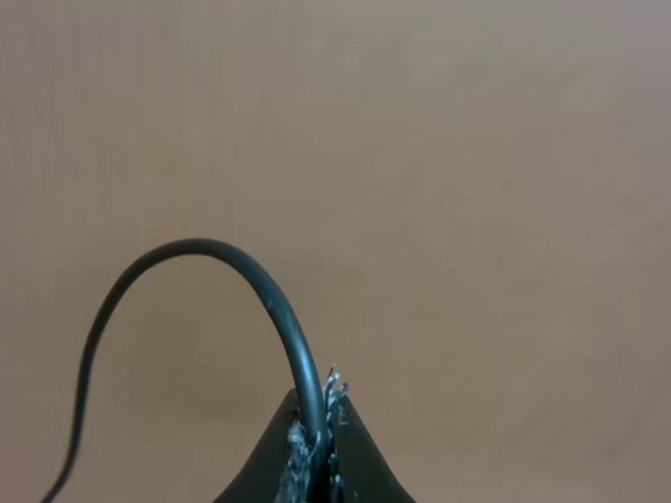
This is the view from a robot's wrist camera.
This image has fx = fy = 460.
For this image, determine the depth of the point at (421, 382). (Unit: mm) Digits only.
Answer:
388
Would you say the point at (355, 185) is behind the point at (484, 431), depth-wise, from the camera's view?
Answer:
no
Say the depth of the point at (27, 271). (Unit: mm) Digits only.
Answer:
303
